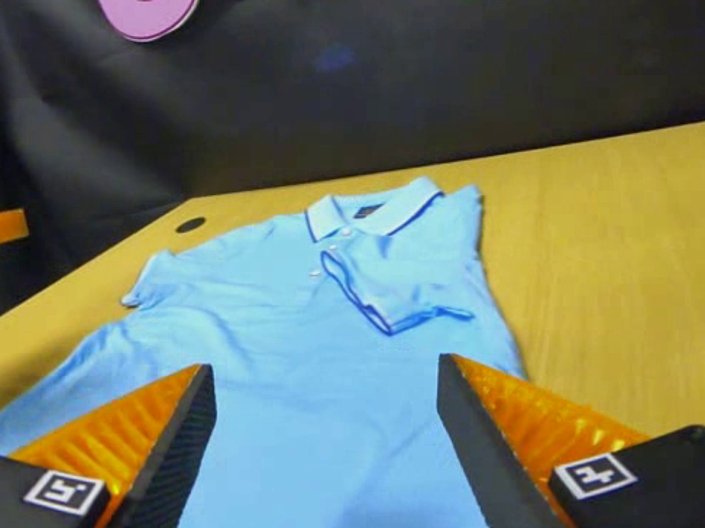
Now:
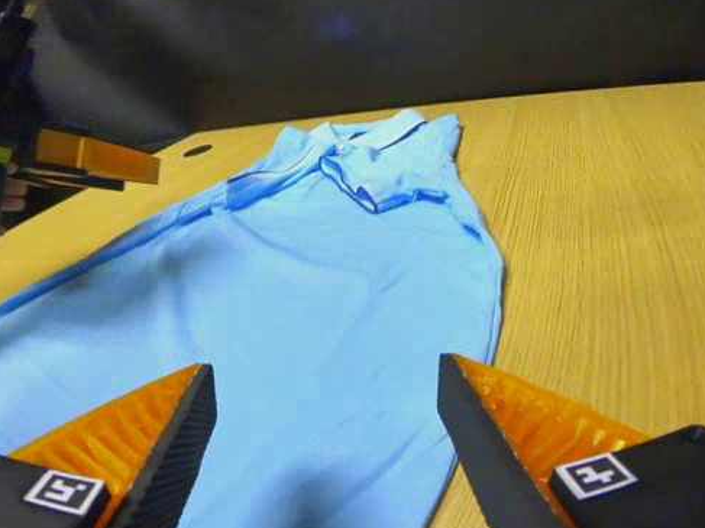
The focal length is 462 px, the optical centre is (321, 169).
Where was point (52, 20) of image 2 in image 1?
[31, 84]
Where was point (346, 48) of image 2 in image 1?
[345, 104]
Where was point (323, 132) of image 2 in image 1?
[325, 208]
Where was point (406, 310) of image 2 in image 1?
[425, 491]
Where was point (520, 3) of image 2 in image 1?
[537, 41]
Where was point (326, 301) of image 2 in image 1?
[331, 474]
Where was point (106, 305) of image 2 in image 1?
hidden
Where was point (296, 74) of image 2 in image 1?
[292, 135]
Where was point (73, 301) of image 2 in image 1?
hidden
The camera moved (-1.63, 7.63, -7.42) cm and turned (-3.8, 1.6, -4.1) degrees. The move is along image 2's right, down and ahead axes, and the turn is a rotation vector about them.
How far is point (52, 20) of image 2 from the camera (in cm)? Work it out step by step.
In image 1: (31, 84)
Lens distortion: too large to triangulate
Depth ≈ 89.9 cm
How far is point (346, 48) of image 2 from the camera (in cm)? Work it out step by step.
In image 1: (345, 104)
Lens distortion: too large to triangulate
Depth ≈ 74.1 cm
